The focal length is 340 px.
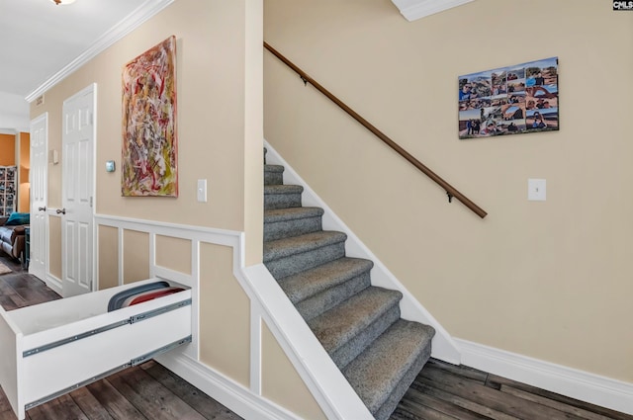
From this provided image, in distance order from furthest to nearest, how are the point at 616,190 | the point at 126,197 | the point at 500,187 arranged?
the point at 126,197
the point at 500,187
the point at 616,190

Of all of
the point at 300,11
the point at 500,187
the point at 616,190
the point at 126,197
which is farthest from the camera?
the point at 300,11

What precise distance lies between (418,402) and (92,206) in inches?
120

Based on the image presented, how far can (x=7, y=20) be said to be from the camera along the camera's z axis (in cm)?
247

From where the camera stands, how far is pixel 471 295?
6.98ft

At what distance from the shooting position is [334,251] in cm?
256

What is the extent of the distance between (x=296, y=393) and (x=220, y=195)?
3.48ft

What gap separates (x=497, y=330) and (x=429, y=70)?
5.61ft

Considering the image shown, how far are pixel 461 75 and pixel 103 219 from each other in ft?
9.80

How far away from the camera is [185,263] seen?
2.06m

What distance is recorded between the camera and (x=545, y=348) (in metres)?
1.91

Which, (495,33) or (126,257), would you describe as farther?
(126,257)

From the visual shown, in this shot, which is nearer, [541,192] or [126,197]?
[541,192]

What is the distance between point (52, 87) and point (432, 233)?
4330 millimetres

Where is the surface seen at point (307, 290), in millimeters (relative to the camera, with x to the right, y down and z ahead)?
(-54, 462, 1939)

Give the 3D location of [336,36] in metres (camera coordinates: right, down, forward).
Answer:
(0.17, -1.43, 2.76)

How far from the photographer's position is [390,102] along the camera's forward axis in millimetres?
2436

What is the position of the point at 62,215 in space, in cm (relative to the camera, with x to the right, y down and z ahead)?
(-271, 6, 359)

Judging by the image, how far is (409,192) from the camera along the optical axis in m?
2.35

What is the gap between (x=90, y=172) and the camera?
3037mm

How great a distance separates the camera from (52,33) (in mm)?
2688

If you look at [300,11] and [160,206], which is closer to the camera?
[160,206]

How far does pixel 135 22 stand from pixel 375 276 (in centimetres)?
253
